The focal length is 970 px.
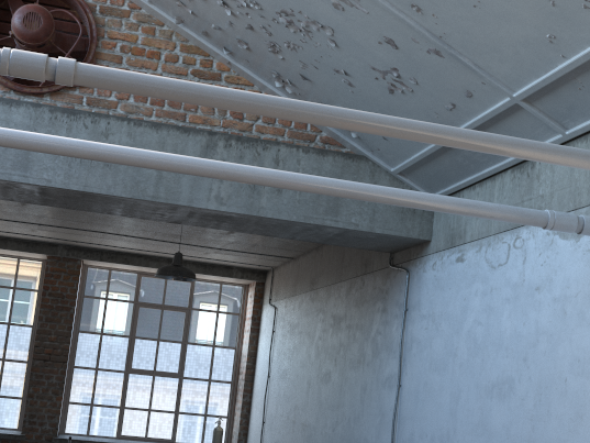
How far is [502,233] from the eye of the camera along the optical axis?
23.2 feet

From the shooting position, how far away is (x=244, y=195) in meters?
8.27

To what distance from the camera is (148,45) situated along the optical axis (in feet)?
27.5

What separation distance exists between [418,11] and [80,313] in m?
12.0

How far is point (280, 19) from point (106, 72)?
359 cm

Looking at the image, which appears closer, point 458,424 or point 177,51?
point 458,424

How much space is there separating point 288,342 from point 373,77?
24.7 ft

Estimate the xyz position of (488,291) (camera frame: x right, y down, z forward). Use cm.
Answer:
(144, 52, 717)

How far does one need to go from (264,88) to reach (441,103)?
2106 mm

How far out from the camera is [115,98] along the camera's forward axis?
8263mm

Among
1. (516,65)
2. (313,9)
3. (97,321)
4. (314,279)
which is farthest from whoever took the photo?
(97,321)

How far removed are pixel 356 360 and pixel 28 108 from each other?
4.42 meters

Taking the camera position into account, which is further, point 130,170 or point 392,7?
point 130,170

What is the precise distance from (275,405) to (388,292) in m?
5.28

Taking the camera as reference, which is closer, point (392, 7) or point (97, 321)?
point (392, 7)

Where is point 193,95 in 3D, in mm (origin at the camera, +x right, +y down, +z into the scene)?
(-379, -475, 3696)

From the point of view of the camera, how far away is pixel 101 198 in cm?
825

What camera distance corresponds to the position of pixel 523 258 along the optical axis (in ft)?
21.8

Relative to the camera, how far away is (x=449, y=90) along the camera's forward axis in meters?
6.58

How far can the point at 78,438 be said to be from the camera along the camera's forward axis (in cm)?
1596

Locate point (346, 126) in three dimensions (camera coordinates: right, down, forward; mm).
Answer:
(203, -371, 3825)

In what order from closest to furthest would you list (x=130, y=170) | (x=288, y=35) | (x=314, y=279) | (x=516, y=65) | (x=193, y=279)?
(x=516, y=65) < (x=288, y=35) < (x=130, y=170) < (x=193, y=279) < (x=314, y=279)

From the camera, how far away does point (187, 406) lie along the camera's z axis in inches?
666
